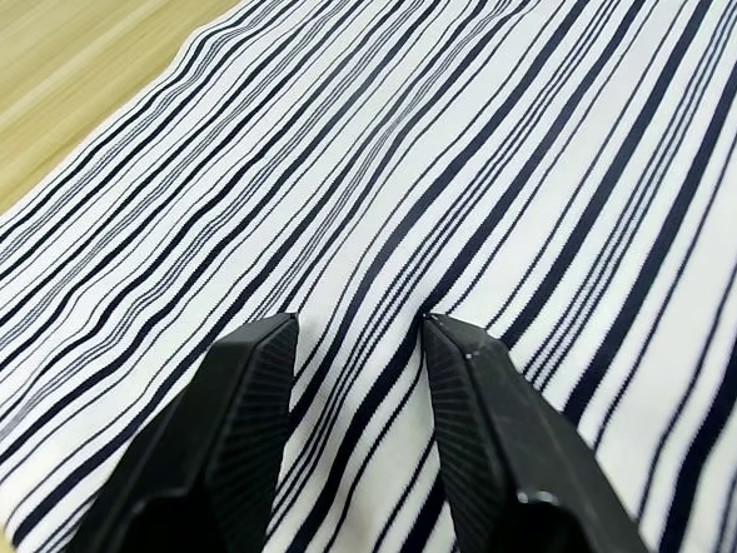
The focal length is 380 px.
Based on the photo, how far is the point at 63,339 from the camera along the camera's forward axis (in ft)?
0.428

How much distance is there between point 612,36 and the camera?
0.143 metres

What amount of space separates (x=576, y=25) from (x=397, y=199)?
0.102 m

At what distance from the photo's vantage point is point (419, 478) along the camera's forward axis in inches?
3.40

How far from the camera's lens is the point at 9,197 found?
0.577 feet

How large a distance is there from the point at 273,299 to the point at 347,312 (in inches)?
1.05

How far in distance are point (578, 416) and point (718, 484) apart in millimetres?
26

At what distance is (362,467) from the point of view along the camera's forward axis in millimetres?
90

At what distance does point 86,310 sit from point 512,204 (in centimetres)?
14.7

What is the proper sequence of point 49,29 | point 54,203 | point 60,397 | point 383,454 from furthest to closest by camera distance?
point 49,29, point 54,203, point 60,397, point 383,454

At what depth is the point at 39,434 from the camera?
11.2 cm

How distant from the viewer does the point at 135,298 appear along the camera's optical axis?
5.24 inches

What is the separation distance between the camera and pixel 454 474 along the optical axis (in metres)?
0.066

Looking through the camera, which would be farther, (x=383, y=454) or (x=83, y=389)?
(x=83, y=389)

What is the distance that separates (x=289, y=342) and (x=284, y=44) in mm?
165

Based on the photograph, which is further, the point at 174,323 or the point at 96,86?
the point at 96,86

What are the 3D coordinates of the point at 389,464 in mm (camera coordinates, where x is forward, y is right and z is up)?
(89, 5, -46)

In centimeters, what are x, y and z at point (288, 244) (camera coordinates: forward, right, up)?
(13.1, -2.7, 1.1)

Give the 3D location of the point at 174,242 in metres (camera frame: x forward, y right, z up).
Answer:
(0.142, -0.071, 0.012)

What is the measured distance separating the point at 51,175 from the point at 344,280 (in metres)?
0.155

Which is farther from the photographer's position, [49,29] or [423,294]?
[49,29]

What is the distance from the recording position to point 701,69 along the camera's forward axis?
12.7 cm

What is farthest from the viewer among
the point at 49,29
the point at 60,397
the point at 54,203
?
the point at 49,29
